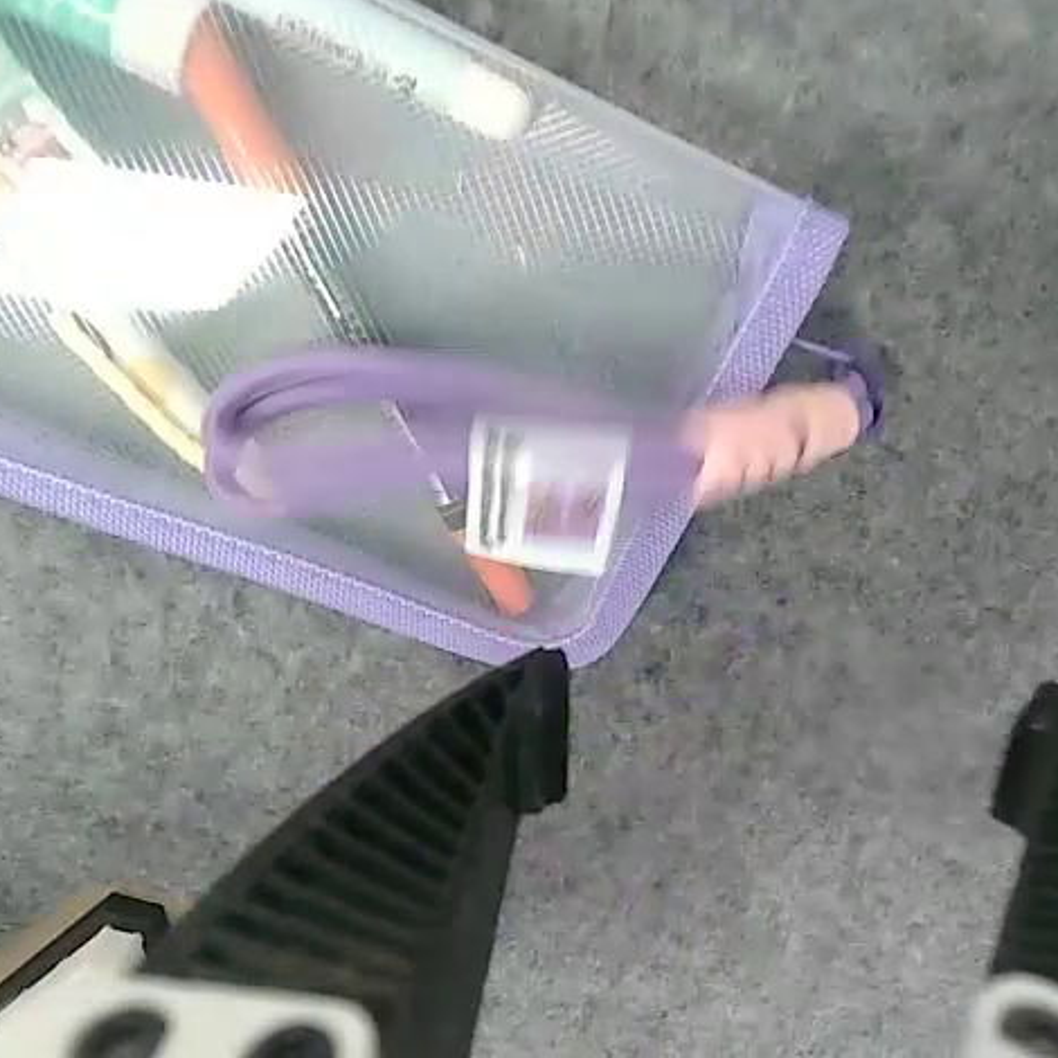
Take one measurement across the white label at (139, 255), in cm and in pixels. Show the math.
True span ≈ 2.9 cm
Endpoints: (132, 310), (152, 174)
Span in the image = √((152 - 132)² + (310 - 174)²) = 137 px
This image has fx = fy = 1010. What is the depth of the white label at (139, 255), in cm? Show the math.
Distance = focal length · true span / span in the image = 1010 · 2.9 / 137 = 21.4 cm
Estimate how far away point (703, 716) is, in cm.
25.6
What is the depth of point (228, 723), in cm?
24.7
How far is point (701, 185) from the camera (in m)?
0.220
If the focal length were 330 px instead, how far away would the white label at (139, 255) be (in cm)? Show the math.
Distance = focal length · true span / span in the image = 330 · 2.9 / 137 = 7.0 cm
